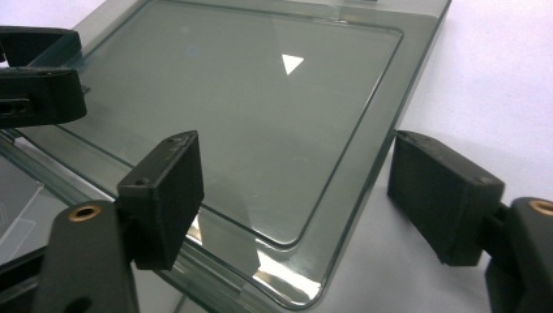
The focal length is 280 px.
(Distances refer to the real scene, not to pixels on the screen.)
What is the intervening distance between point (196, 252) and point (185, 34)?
0.449ft

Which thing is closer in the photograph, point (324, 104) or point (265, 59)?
point (324, 104)

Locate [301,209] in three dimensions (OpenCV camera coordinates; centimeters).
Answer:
(0.9, 1.8, 9.7)

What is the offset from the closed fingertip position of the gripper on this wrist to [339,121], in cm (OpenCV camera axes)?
(1.8, -2.1, 0.8)

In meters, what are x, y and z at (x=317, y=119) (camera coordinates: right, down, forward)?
(0.018, -0.016, 0.124)

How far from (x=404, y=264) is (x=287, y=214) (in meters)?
0.04

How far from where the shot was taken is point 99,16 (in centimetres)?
21.7

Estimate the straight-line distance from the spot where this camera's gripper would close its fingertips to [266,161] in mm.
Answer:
16

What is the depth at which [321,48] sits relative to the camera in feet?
0.46

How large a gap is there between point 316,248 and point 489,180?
5.0 cm

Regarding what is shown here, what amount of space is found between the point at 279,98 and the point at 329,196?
0.191 feet

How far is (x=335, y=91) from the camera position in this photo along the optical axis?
0.13 m

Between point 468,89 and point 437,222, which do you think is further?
point 468,89

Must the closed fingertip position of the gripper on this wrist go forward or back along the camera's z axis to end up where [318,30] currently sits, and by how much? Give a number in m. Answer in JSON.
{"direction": "forward", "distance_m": 0.033}

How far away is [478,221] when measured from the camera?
6.3cm

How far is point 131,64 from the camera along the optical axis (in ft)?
0.57

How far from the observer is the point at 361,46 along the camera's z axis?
134 mm

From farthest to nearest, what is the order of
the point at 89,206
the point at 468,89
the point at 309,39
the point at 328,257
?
1. the point at 309,39
2. the point at 468,89
3. the point at 328,257
4. the point at 89,206

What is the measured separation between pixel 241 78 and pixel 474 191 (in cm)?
11.5

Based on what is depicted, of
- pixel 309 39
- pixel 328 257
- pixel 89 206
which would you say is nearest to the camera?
pixel 89 206

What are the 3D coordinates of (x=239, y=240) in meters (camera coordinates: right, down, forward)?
(-0.013, 0.029, 0.097)

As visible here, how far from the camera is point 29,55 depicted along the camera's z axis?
0.17 m

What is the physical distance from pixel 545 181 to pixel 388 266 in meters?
0.06

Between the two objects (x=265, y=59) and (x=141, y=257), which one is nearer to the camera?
(x=141, y=257)

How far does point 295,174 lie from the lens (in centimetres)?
11.5

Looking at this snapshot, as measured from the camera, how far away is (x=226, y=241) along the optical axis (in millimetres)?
98

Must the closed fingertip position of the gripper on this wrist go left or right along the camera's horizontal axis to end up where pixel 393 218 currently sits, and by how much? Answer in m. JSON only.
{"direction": "right", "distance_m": 0.033}
